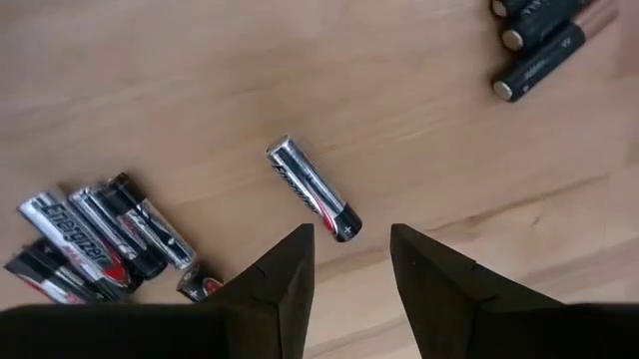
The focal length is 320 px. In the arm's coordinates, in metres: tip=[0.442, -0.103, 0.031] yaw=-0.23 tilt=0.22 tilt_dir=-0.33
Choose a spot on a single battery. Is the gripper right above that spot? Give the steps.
Single battery: pixel (312, 189)
Where the gripper would land: (337, 213)
Offset right in the picture ≈ -0.010 m
Offset up in the picture ≈ 0.010 m
Picture right, in the arm's axes = (cos(yaw), sin(yaw)) = (cos(-0.23), sin(-0.23)) = (0.974, -0.228)
Picture up, in the arm's axes = (-sin(yaw), cos(yaw)) = (0.228, 0.974)
Move = offset right * picture right + offset up * picture up = -0.010 * (0.974, -0.228) + 0.010 * (0.228, 0.974) = (-0.007, 0.012) m
Goal = tip + move = (0.442, -0.103) + (-0.007, 0.012) = (0.435, -0.091) m
Distance to move = sqrt((-0.007)^2 + 0.012^2) = 0.014 m
Lined up (within 0.02 m)? 0.014 < 0.02, so yes
